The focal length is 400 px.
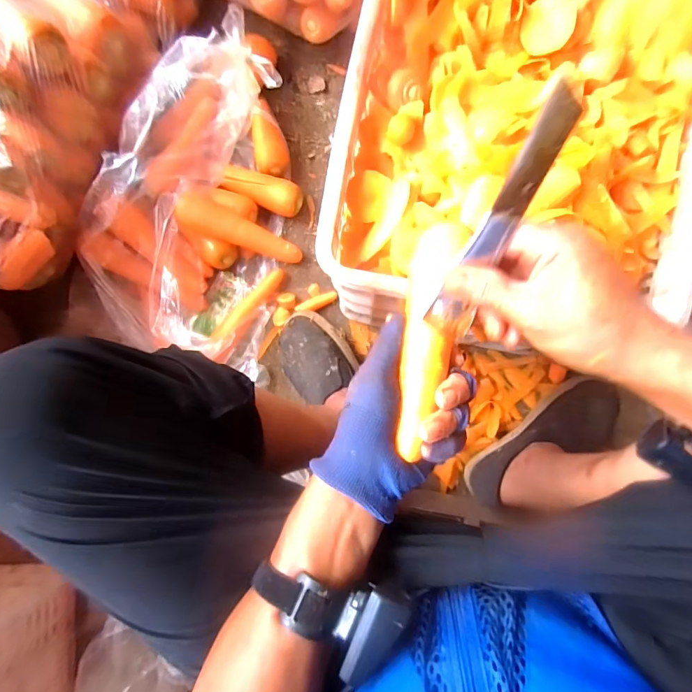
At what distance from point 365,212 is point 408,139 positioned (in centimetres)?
8.6

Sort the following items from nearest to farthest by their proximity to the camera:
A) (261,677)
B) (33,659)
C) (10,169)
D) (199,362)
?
(261,677), (199,362), (10,169), (33,659)

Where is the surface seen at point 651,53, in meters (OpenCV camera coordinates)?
(0.298, -0.286, 0.395)

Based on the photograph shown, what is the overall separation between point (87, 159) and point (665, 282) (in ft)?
2.374

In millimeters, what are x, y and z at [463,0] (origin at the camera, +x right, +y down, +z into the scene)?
(117, -344, 403)

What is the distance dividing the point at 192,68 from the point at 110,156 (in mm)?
160

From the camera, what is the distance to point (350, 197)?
435 mm

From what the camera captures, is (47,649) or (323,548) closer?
(323,548)

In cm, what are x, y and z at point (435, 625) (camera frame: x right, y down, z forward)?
(6.9, 21.5, 30.8)

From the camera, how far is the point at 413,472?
1.004 feet

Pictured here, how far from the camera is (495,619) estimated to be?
302 mm

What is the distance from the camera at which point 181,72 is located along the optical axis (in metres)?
0.528

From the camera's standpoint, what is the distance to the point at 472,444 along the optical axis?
63.7 centimetres

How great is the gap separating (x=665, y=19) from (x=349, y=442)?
49.0 centimetres

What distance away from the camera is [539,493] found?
0.502 m

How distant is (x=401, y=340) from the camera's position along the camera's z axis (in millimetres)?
328

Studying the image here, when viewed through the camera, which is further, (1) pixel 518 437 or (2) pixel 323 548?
(1) pixel 518 437

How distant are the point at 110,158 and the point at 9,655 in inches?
25.21

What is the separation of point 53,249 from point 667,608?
767 mm

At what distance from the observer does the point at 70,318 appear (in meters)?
0.649

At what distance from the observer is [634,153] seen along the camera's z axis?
39.2 centimetres

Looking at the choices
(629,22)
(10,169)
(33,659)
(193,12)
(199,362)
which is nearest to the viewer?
(199,362)

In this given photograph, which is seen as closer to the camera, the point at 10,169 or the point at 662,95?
the point at 662,95
